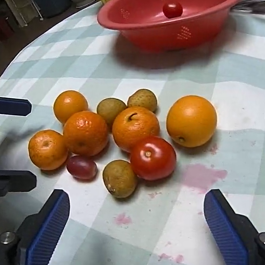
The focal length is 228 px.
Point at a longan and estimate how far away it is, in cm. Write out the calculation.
Pixel: (119, 178)
Edge pixels: (110, 161), (129, 197)
Size in pixels = sqrt((129 - 110)^2 + (197 - 161)^2) = 41 px
True size: about 2.8 cm
Distance = focal length * true size / size in pixels = 228 * 2.8 / 41 = 15.6 cm
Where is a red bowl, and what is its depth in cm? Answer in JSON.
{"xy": [171, 39], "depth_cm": 23.2}
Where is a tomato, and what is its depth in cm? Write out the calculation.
Pixel: (153, 158)
Edge pixels: (131, 166), (175, 151)
Size in pixels = sqrt((175 - 131)^2 + (166 - 151)^2) = 46 px
True size: about 3.1 cm
Distance = focal length * true size / size in pixels = 228 * 3.1 / 46 = 15.4 cm
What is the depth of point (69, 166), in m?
0.182
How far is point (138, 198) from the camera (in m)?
0.161
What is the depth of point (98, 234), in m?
0.151
